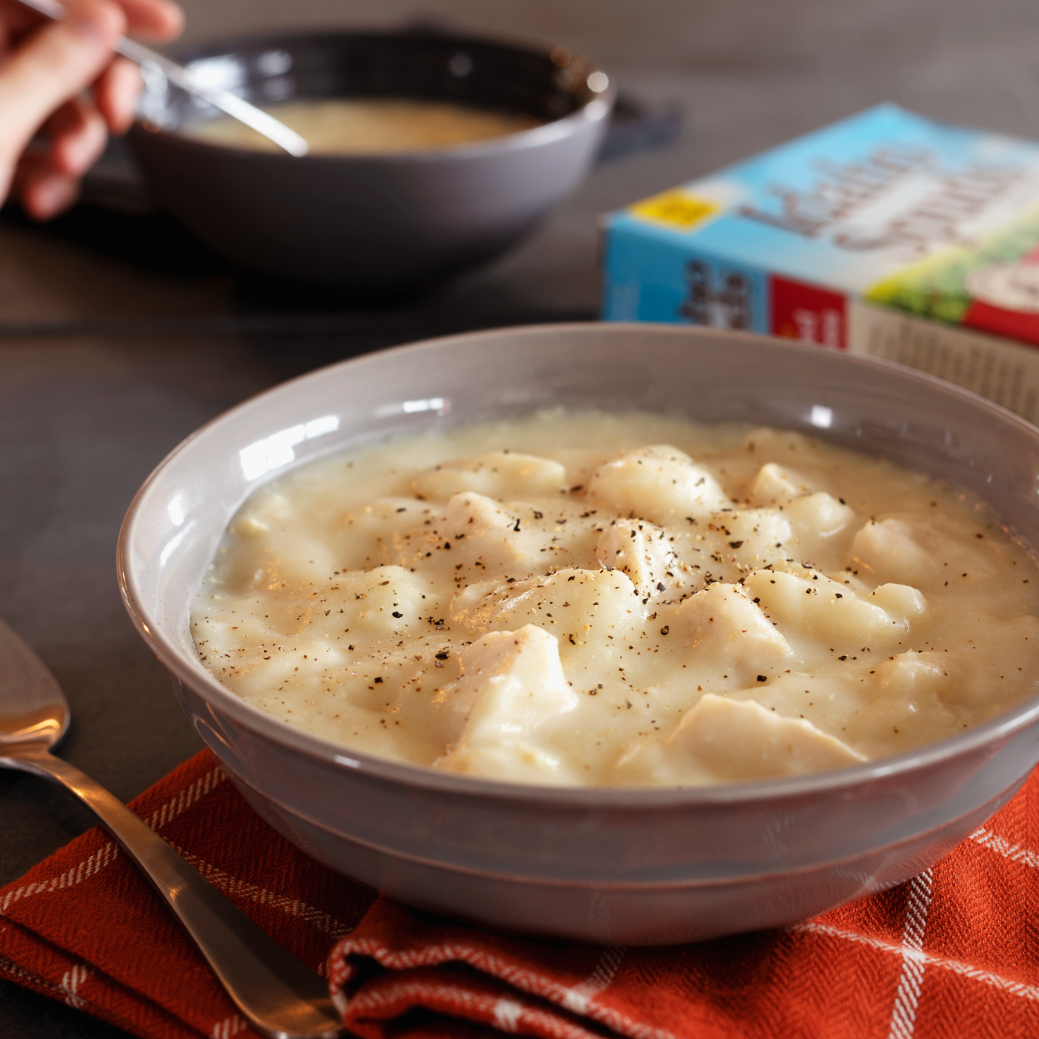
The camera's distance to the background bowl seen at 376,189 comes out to 58.9 centimetres.
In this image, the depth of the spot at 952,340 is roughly 54.3 centimetres.
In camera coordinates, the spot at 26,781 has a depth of 44.6 centimetres.
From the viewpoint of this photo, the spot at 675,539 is 45.0 centimetres away.
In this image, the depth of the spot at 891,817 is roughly 37.0 centimetres.
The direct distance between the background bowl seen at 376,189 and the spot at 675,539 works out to 19.9 centimetres.
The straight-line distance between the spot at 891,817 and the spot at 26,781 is 21.3 centimetres.
